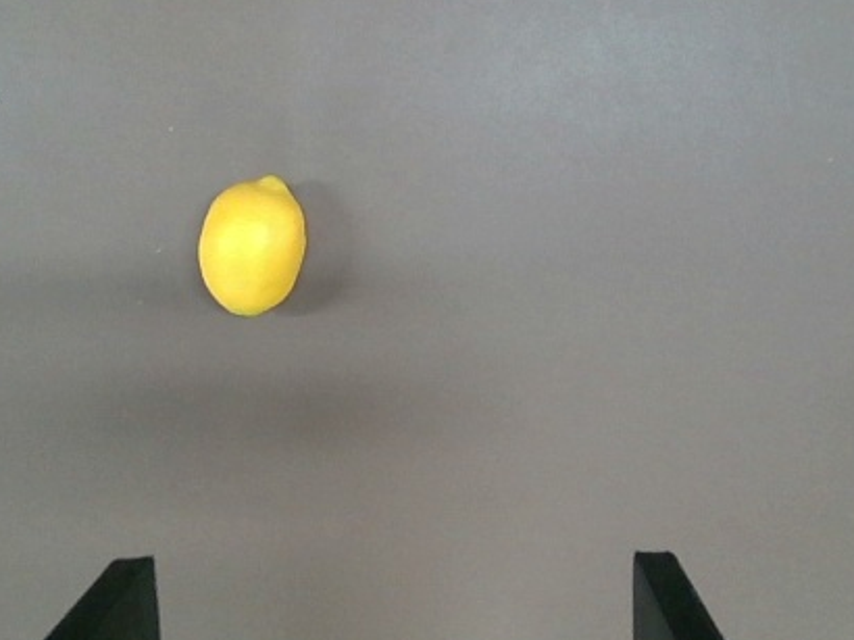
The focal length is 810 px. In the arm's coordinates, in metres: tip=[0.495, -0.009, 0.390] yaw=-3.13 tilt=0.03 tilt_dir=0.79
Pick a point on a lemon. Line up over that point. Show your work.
Lemon: at (250, 240)
Where the gripper would land: (438, 284)
Error right in the picture ~ -0.113 m
Error up in the picture ~ 0.036 m
Picture right, in the arm's axes = (cos(yaw), sin(yaw)) = (cos(-3.13), sin(-3.13)) = (-1.000, -0.012)
Picture up, in the arm's axes = (-sin(yaw), cos(yaw)) = (0.012, -1.000)
Move = error right * picture right + error up * picture up = -0.113 * (-1.000, -0.012) + 0.036 * (0.012, -1.000) = (0.113, -0.035) m
Goal = tip + move = (0.495, -0.009) + (0.113, -0.035) = (0.608, -0.044) m
Distance to move = sqrt(0.113**2 + (-0.035)**2) = 0.118 m
Lined up already (within 0.02 m)? 0.118 >= 0.02, so no
